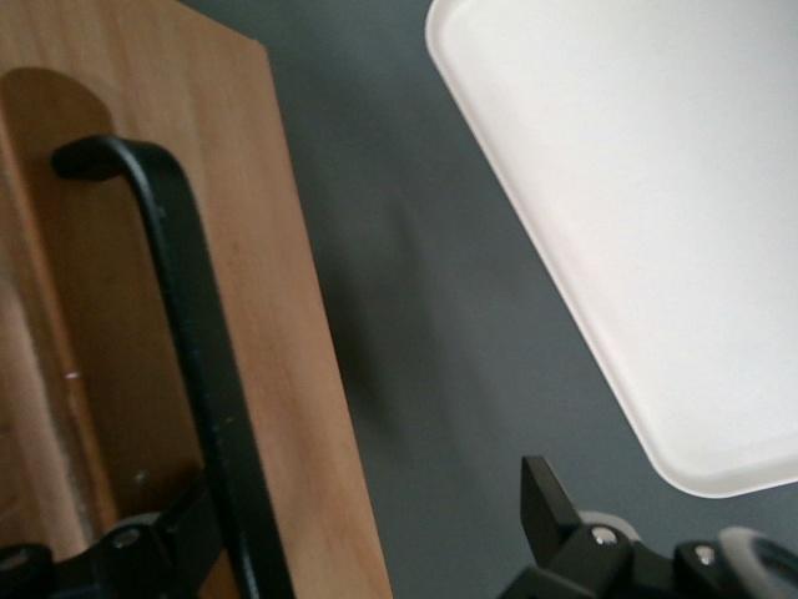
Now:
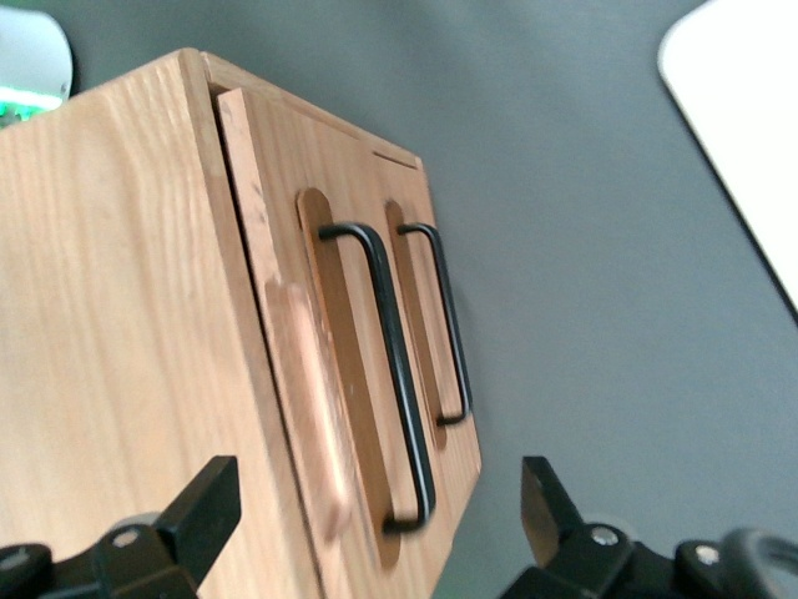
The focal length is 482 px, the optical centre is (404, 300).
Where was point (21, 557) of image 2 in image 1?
on the gripper
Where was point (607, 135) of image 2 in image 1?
[382, 125]
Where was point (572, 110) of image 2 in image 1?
[345, 95]
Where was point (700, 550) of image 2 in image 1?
on the gripper
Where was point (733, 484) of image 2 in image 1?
hidden
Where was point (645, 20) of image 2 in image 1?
out of view
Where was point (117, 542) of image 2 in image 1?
on the gripper
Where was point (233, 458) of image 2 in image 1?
on the gripper
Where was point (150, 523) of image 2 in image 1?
on the gripper
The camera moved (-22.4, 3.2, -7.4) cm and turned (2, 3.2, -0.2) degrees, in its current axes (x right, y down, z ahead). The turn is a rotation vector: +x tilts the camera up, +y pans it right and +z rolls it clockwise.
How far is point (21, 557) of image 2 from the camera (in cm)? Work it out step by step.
Match in image 1: it moves with the camera, so can't triangulate
Estimated depth ≈ 9.5 cm
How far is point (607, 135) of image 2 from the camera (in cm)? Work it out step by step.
Match in image 1: (382, 125)
Lens distortion: small
Corrected for the turn = (382, 125) rotated by (-2, -3.2, 0.2) degrees = (356, 143)
Parallax in x = 356 - 607 = -251 px
Pixels from centre = 356 - 404 = -48 px
Depth = (focal length * move right - pixels from centre * move ahead) / parallax = (482 * (-22.4) - (-48) * (-7.4)) / (-251) = (-10796.8 - 355.2) / (-251) = -11152 / (-251) = 44.4 cm
